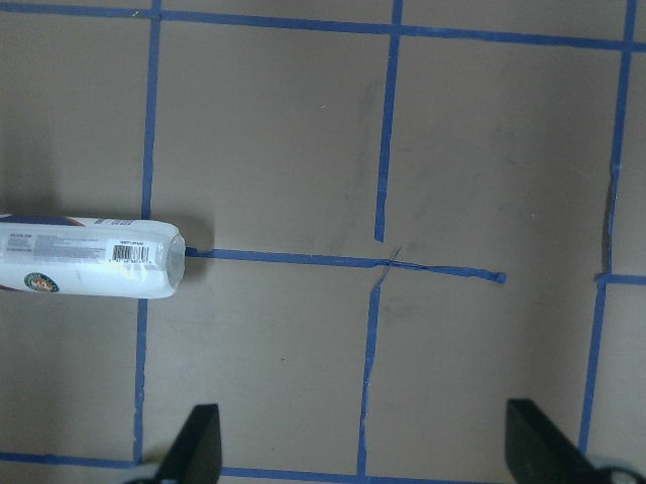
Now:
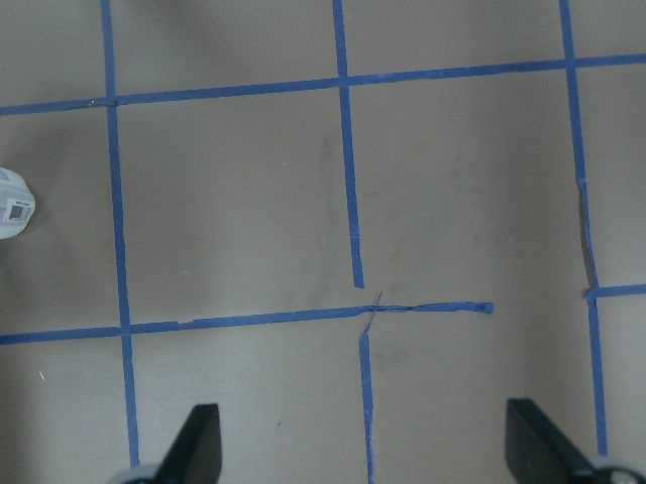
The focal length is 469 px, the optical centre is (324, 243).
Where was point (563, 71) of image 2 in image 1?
[619, 53]
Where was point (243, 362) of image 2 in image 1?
[256, 296]
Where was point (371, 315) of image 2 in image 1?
[386, 269]
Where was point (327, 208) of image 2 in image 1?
[359, 157]
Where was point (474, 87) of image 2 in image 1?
[526, 55]
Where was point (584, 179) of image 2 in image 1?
[618, 166]
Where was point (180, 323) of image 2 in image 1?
[199, 250]
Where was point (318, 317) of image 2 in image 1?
[335, 263]
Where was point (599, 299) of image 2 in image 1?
[609, 285]
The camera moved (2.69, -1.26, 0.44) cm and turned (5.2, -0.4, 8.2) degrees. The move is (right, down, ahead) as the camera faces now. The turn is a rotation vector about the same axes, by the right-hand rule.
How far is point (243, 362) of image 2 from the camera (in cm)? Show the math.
In image 1: (256, 296)
Lens distortion: small
Corrected for the turn = (256, 296) rotated by (-5.2, 0.4, -8.2) degrees = (270, 349)
Shift in x = 270 − 243 = 27 px
Pixels from centre = 270 − 324 = -54 px
Depth = (focal length × move right − pixels from centre × move ahead) ÷ shift = (469 × 2.69 − (-54) × 0.44) ÷ 27 = (1261.61 − (-23.76)) ÷ 27 = 1285.37 ÷ 27 = 47.6 cm
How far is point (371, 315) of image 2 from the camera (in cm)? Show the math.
In image 1: (386, 269)
Lens distortion: small
Corrected for the turn = (386, 269) rotated by (-5.2, 0.4, -8.2) degrees = (396, 302)
Shift in x = 396 − 371 = 25 px
Pixels from centre = 396 − 324 = 72 px
Depth = (focal length × move right − pixels from centre × move ahead) ÷ shift = (469 × 2.69 − 72 × 0.44) ÷ 25 = (1261.61 − 31.68) ÷ 25 = 1229.93 ÷ 25 = 49.2 cm
